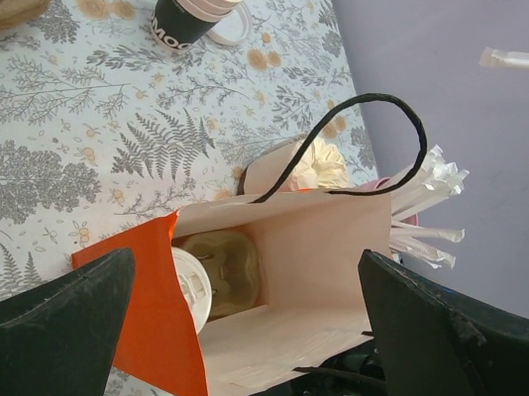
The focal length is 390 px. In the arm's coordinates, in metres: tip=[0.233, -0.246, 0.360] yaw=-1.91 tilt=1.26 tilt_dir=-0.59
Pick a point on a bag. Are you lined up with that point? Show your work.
Bag: pixel (310, 234)
Where the gripper would land if lowered straight down: (56, 302)
Error right in the picture ≈ 0.202 m
Error up in the picture ≈ 0.072 m
Picture right, in the arm's axes = (cos(yaw), sin(yaw)) = (cos(-1.91), sin(-1.91)) = (-0.333, -0.943)
Picture up, in the arm's axes = (-sin(yaw), cos(yaw)) = (0.943, -0.333)
Move = error right × picture right + error up × picture up = 0.202 × (-0.333, -0.943) + 0.072 × (0.943, -0.333) = (0.001, -0.214) m
Target = tip + move = (0.233, -0.246) + (0.001, -0.214) = (0.234, -0.460) m
Length of the move = √(0.001² + (-0.214)²) = 0.214 m
Lined up (within 0.02 m)? 0.214 ≥ 0.02, so no
